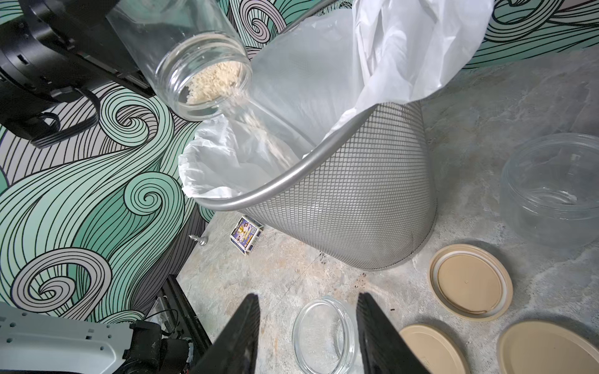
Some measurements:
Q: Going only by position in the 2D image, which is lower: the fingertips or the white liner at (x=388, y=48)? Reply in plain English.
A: The fingertips are lower in the 2D image.
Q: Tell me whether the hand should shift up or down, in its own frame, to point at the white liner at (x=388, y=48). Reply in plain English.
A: For pointing at the white liner at (x=388, y=48), the required vertical shift in the gripper's own frame is up.
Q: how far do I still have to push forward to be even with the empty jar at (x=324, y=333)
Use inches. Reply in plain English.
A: The axial distance from the jaws to the empty jar at (x=324, y=333) is 5.6 in.
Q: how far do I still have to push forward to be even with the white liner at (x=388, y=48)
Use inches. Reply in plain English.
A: The axial distance from the jaws to the white liner at (x=388, y=48) is 3.0 in.
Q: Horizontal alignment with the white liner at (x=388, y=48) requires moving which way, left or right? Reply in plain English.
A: For alignment with the white liner at (x=388, y=48), the direction of travel is right.
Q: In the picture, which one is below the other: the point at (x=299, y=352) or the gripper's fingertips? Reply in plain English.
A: The point at (x=299, y=352) appears below the gripper's fingertips in the picture.
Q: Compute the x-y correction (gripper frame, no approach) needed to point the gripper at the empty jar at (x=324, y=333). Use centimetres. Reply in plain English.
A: The sideways and vertical offset from the gripper's axis to the empty jar at (x=324, y=333) is 2.9 cm to the right and 26.5 cm down.
